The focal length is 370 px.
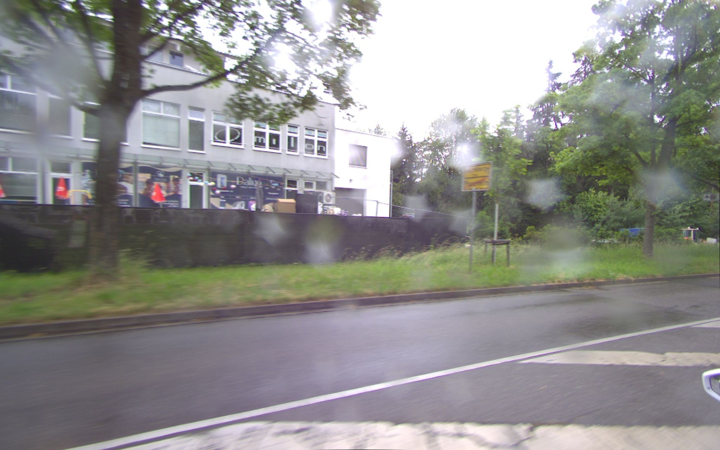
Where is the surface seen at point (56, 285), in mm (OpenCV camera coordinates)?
(-5211, 946, 6278)

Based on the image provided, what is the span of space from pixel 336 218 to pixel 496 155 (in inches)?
244

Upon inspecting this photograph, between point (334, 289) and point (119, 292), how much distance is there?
11.8ft

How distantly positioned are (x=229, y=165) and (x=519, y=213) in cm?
4494

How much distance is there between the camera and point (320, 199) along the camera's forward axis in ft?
84.8

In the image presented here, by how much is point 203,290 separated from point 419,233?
36.8ft

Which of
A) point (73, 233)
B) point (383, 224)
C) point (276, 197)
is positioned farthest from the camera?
point (276, 197)

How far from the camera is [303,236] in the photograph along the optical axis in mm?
13658

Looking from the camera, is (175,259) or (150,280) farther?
(175,259)

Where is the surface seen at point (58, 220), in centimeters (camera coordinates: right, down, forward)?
(-821, -18, 995)

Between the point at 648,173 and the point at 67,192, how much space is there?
27.4m

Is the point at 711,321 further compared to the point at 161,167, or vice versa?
the point at 161,167

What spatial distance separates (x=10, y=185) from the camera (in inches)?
671

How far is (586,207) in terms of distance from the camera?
50798mm

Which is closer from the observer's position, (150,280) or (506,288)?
(150,280)

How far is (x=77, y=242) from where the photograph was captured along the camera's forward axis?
1019 centimetres

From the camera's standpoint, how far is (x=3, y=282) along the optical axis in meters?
6.02

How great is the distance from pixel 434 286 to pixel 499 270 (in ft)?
9.33

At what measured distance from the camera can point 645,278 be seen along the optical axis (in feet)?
38.9

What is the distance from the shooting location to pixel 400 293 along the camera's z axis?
301 inches

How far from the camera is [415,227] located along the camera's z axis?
16263 millimetres

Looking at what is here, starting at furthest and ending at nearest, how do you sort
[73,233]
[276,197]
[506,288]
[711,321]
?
1. [276,197]
2. [73,233]
3. [506,288]
4. [711,321]

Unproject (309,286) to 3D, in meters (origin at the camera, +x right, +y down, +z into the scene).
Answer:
(-1.02, 1.09, 7.12)
